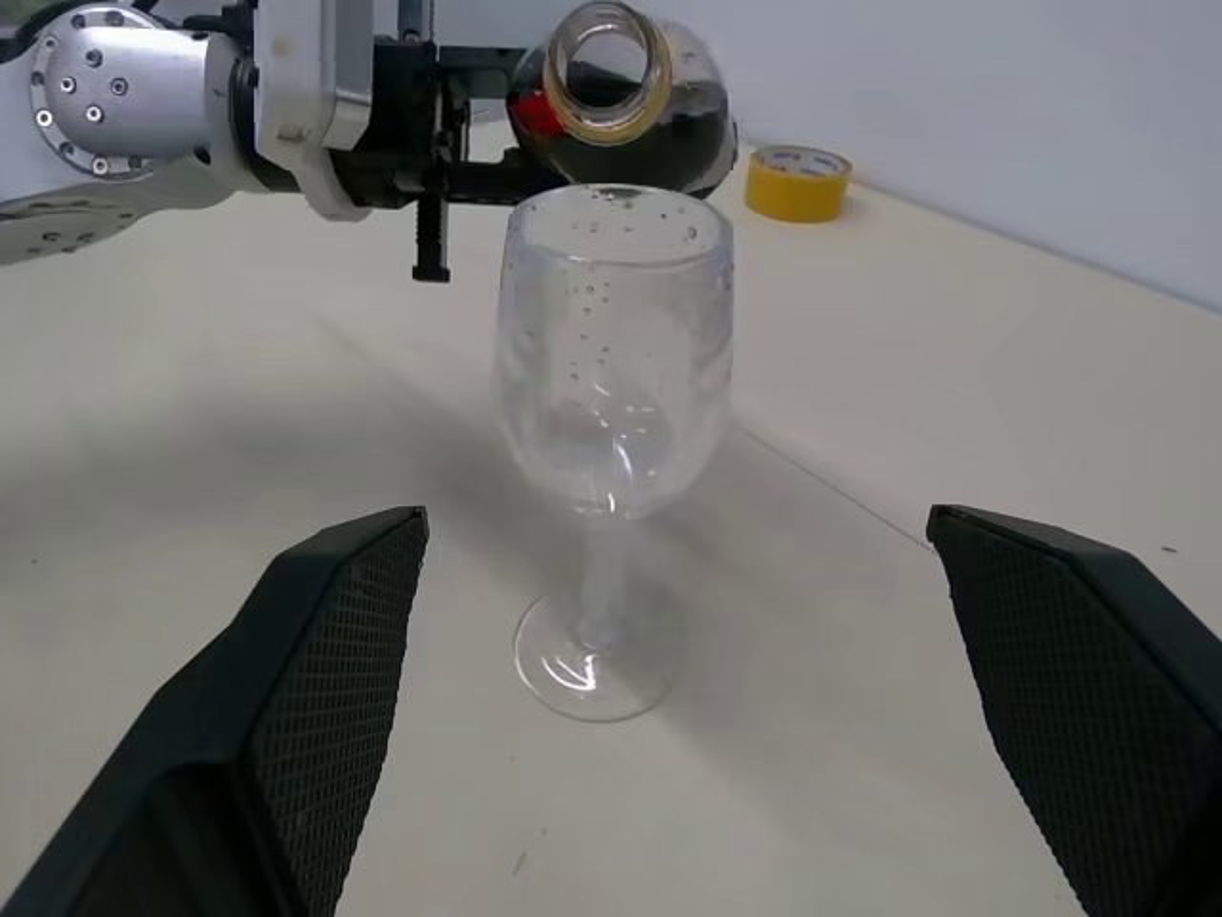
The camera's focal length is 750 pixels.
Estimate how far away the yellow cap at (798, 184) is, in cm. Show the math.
Actual span: about 8.4 cm
Opposite edges: (749, 178), (844, 190)
Apparent span = sqrt((844 - 749)^2 + (190 - 178)^2) = 96 px
Depth = focal length * actual span / apparent span = 750 * 8.4 / 96 = 65.6 cm
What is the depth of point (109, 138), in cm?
24.3
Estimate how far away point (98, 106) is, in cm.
24.0
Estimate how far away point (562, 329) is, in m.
0.196
